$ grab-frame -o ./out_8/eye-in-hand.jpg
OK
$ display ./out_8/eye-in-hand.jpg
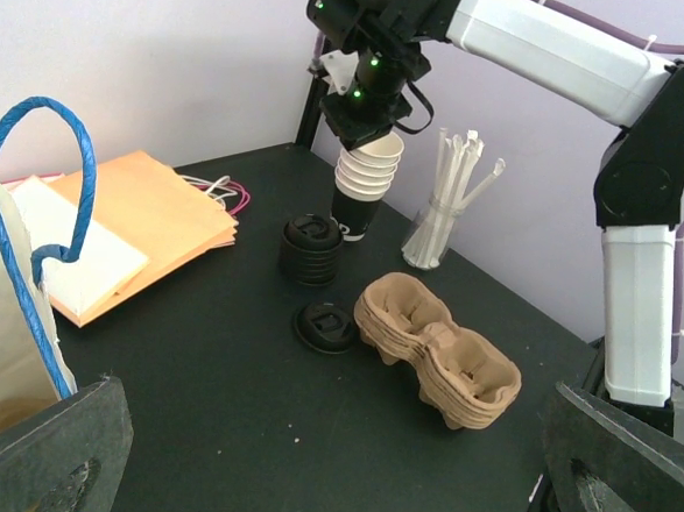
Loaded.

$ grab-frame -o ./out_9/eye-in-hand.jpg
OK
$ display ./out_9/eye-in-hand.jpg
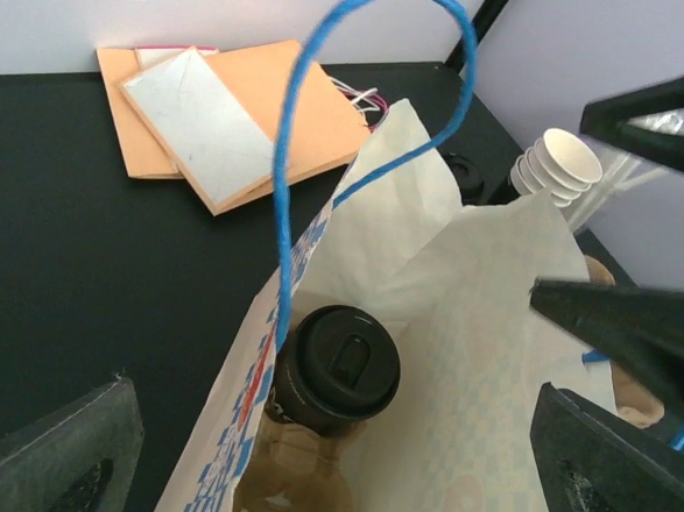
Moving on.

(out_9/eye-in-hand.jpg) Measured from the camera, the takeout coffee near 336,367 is 12.9 inches away.
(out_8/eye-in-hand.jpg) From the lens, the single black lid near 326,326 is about 23.2 inches away.
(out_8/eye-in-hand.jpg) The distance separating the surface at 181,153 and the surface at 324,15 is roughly 17.2 inches.
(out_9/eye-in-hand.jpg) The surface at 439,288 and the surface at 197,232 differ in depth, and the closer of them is the surface at 439,288.
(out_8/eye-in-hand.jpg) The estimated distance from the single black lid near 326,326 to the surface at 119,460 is 19.7 inches.
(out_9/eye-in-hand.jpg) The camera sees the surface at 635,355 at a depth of 6.0 inches.
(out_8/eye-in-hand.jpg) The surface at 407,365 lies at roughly 23.8 inches from the camera.
